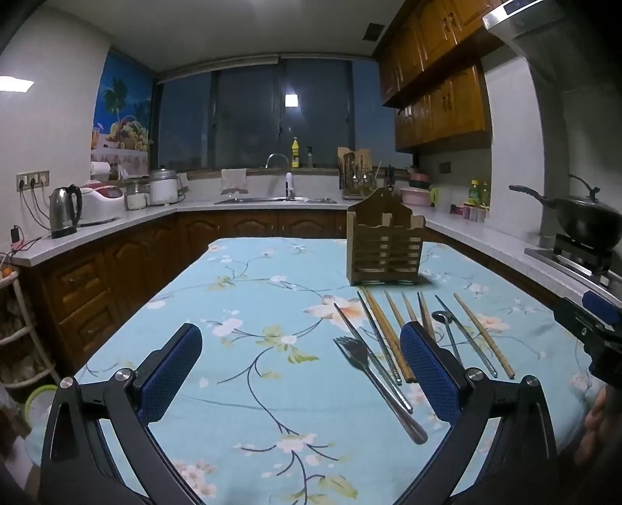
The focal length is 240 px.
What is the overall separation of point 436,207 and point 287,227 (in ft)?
3.148

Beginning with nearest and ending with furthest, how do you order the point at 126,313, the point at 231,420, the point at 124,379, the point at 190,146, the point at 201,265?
the point at 124,379
the point at 231,420
the point at 201,265
the point at 126,313
the point at 190,146

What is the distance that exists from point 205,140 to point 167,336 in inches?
87.70

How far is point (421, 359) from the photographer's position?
82mm

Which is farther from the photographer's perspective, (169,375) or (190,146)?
(190,146)

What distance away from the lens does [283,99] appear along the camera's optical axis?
1.899 meters

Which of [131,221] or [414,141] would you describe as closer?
[131,221]

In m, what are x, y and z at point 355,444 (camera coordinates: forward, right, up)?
(0.143, 0.045, -0.150)

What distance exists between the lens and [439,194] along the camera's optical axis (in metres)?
1.264

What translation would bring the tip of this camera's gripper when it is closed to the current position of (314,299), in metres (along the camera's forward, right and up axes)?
(0.261, 0.025, -0.039)

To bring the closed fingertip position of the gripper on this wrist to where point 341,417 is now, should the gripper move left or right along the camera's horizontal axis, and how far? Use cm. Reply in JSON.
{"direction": "right", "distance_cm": 3.7}

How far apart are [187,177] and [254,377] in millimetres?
2142

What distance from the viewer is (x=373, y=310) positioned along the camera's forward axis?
35.2cm

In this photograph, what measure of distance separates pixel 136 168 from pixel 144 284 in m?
1.355

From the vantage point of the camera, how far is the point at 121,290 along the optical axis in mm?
930

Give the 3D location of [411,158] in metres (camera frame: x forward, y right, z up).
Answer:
(1.980, 1.074, 0.921)

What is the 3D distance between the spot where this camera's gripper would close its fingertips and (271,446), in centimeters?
11.8

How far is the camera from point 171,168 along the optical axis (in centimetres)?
205.4

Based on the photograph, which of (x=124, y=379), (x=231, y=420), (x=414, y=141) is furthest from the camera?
(x=414, y=141)

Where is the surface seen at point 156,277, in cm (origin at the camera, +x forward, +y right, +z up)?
(126.5, -86.1, -13.5)

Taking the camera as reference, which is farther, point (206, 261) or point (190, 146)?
point (190, 146)

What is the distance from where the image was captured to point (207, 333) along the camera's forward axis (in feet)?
0.948

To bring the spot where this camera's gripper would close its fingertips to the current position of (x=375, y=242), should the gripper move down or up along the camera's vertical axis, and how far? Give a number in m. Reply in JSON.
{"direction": "up", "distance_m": 0.057}

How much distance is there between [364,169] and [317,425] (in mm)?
1821

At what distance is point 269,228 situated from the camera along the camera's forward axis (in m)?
1.497

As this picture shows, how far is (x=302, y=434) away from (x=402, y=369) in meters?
0.130

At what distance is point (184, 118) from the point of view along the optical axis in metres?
1.925
